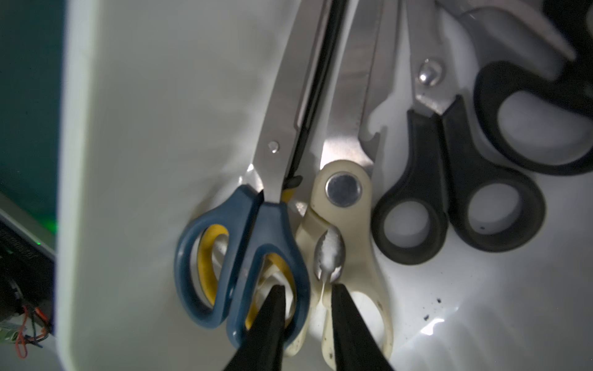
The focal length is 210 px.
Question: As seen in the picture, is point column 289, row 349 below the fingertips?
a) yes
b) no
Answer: a

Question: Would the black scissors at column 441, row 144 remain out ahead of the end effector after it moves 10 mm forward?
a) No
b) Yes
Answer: b

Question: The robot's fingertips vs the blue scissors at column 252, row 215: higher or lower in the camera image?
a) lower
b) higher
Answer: a

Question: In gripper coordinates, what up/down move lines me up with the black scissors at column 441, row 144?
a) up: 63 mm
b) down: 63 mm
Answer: a

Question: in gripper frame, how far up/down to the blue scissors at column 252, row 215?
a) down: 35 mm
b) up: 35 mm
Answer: b

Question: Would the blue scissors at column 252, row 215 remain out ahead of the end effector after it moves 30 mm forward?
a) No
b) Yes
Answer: a

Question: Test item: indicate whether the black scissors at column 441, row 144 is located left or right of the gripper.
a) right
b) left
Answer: a

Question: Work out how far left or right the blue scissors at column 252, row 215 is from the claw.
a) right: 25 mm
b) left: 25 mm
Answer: b

